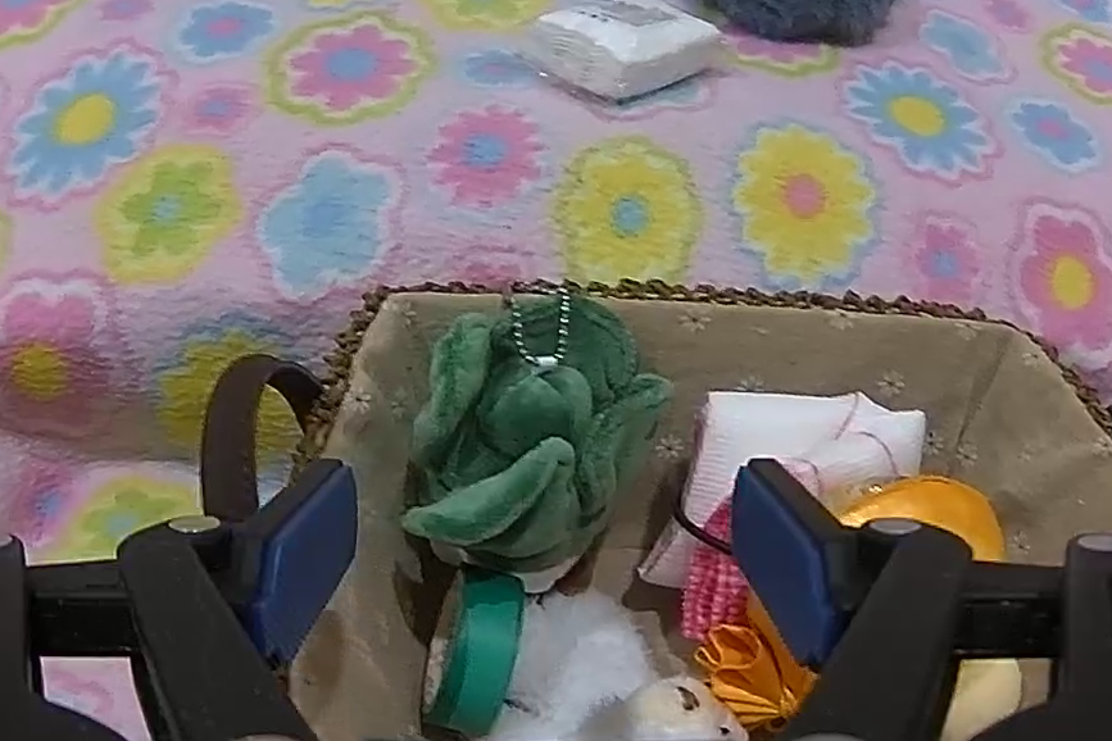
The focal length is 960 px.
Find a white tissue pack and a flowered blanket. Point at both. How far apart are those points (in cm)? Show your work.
White tissue pack: pixel (627, 49), depth ≈ 34.9 cm
Flowered blanket: pixel (157, 35), depth ≈ 37.2 cm
Gap across the image ≈ 19.5 cm
Depth gap = 37.2 - 34.9 = 2.3 cm
Straight-line distance = √(gap across the image² + depth gap²) = √(19.5² + 2.3²) = 19.6 cm
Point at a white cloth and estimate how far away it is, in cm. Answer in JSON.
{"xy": [799, 432], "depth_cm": 27.3}
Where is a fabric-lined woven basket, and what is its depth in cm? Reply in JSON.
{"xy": [993, 369], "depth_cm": 30.4}
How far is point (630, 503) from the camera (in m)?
0.295
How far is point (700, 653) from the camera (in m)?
0.247
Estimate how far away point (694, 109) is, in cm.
35.5
